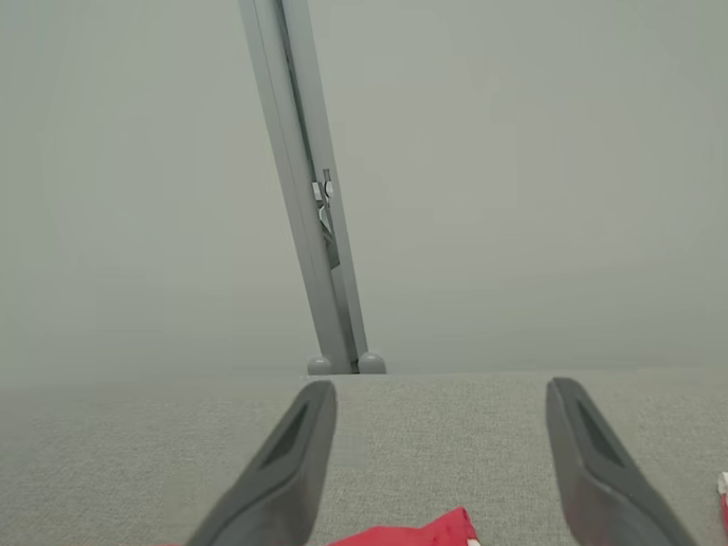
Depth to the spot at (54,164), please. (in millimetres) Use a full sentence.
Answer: The range from the camera to the spot at (54,164) is 778 millimetres.
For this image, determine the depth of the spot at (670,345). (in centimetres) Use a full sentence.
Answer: Measured from the camera, the spot at (670,345) is 62.4 centimetres away.
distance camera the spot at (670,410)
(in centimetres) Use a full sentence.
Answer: In camera coordinates, the spot at (670,410) has a depth of 33.8 centimetres.
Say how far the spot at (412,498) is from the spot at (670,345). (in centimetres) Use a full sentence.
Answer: The vector from the spot at (412,498) to the spot at (670,345) has a length of 49.8 centimetres.
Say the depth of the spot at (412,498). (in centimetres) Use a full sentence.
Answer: The range from the camera to the spot at (412,498) is 28.9 centimetres.
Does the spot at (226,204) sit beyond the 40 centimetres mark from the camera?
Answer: yes
